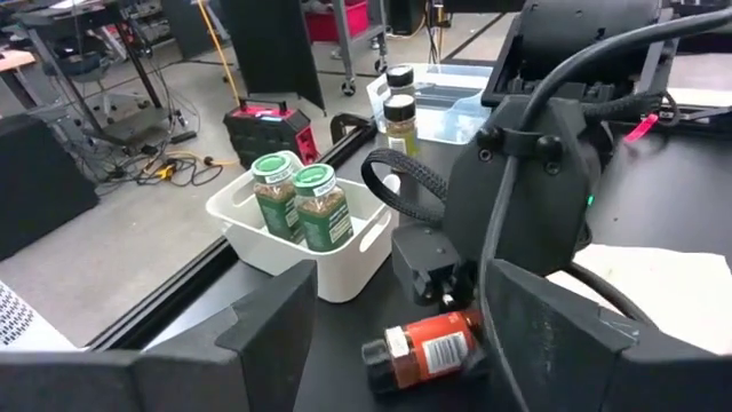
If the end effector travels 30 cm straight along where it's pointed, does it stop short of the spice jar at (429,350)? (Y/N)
N

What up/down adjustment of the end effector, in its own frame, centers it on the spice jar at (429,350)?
Down: 14.1 cm

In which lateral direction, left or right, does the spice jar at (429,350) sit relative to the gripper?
Right

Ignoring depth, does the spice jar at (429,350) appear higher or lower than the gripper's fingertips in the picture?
Lower

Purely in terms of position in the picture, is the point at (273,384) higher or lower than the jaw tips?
Lower

